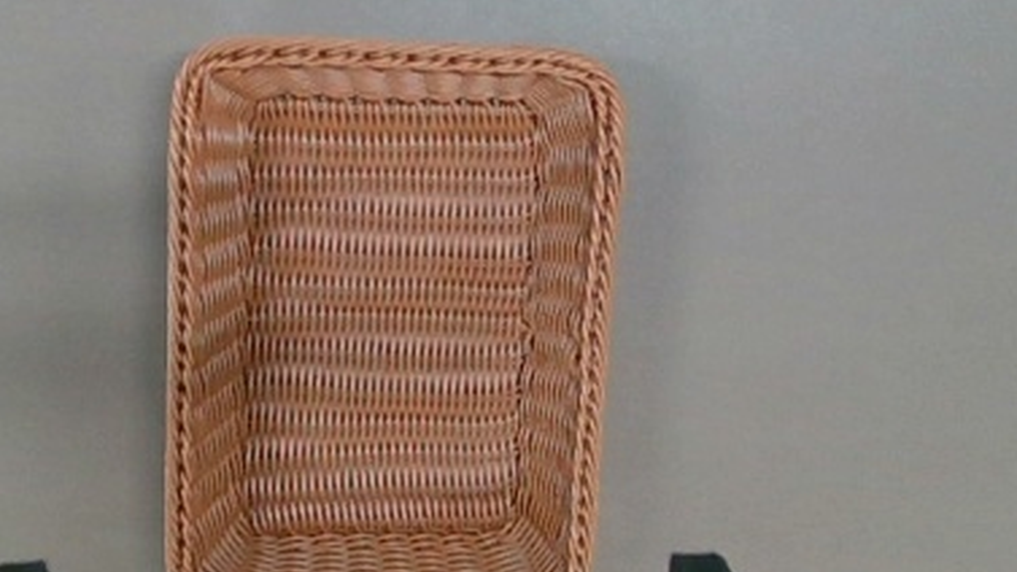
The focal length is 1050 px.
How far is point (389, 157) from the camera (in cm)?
62.1
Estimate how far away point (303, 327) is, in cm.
63.6
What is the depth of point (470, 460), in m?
0.654
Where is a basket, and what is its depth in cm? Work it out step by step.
Location: (392, 333)
Endpoints: (170, 333), (605, 345)
Size in the image = sqrt((605 - 170)^2 + (345 - 333)^2) = 435 px
Physical size: about 24.2 cm
Depth = focal length * physical size / size in the image = 1050 * 24.2 / 435 = 58.4 cm
